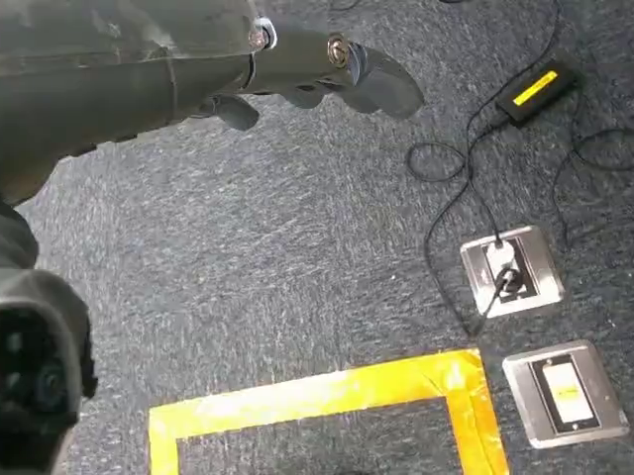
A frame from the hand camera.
How far off is the point at (x=265, y=290) from whoever took this picture?
[1] 17.6 inches
[2] 29.3 inches
[2] 29.3 inches
Camera distance of the point at (x=289, y=147)?
[1] 31.9 inches
[2] 49.6 inches
[3] 20.5 inches
[1] 31.9 inches
Need depth of the point at (x=114, y=297) from the camera.
[1] 64.6 inches
[2] 34.4 inches
[2] 34.4 inches
The point at (x=471, y=163) is how far from the camera?
[1] 57.8 inches
[2] 39.0 inches
[3] 26.3 inches
[3] 26.3 inches
